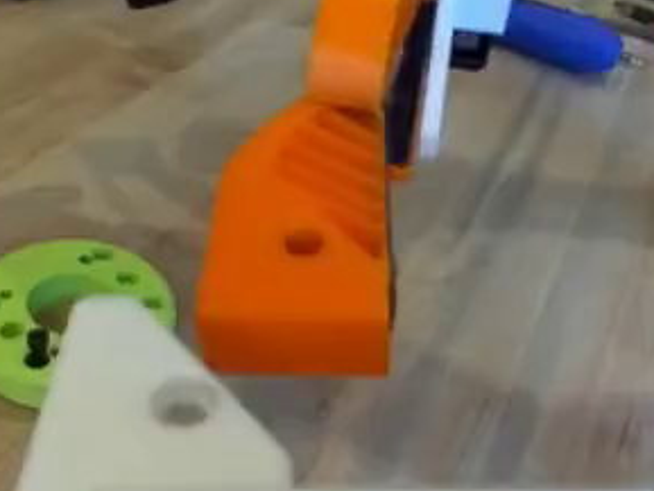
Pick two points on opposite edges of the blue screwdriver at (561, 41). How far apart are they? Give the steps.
Real size: about 4.6 cm
Edges: (552, 65), (572, 12)
Apparent size = sqrt((572 - 552)^2 + (65 - 12)^2) = 57 px
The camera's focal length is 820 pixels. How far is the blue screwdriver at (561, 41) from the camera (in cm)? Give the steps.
Depth = focal length * real size / apparent size = 820 * 4.6 / 57 = 66.2 cm
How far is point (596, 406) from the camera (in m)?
0.39
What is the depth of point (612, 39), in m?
0.68
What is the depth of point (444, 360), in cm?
39.6
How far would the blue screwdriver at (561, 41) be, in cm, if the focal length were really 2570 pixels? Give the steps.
Depth = focal length * real size / apparent size = 2570 * 4.6 / 57 = 207.4 cm
